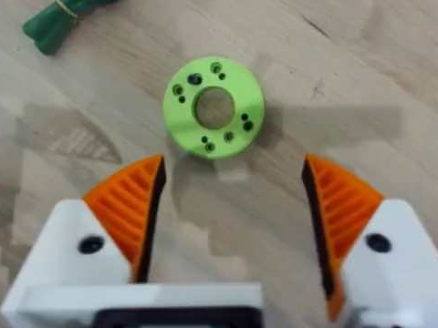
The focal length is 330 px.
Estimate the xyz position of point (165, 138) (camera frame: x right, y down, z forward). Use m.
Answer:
(-0.050, -0.024, 0.315)

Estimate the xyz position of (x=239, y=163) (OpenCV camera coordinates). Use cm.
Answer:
(1.9, 0.0, 31.2)

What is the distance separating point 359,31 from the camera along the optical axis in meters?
0.293

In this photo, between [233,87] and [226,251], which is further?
[226,251]

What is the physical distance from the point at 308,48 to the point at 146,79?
0.495 ft

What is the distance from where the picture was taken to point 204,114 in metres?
0.307

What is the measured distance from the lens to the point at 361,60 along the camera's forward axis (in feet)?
0.970

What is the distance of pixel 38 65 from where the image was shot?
316mm

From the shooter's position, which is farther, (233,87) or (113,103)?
(113,103)

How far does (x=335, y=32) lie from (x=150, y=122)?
187mm

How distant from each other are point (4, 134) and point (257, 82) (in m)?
0.247

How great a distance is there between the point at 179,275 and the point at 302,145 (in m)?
0.172

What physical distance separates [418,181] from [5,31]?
40.7 centimetres

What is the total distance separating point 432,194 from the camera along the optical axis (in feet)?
0.993

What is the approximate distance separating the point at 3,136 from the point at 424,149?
0.395 meters

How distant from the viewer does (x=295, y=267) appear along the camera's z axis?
318mm

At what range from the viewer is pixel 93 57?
31.1 centimetres

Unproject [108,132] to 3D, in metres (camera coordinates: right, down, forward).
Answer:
(-0.104, -0.030, 0.318)

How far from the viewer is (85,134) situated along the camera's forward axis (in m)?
0.320

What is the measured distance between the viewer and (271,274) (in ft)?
1.052

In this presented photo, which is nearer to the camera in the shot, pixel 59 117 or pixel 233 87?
pixel 233 87
